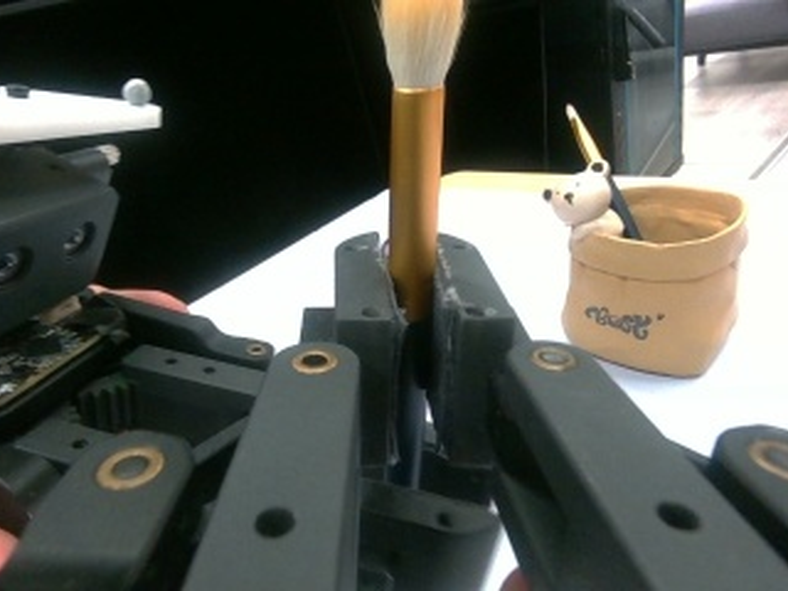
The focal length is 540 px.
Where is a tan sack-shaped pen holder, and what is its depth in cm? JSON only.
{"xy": [653, 289], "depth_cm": 24.5}
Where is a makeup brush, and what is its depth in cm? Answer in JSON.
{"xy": [417, 129], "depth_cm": 8.8}
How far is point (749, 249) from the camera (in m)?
0.344
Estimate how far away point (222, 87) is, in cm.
116.5
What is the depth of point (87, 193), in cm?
12.4
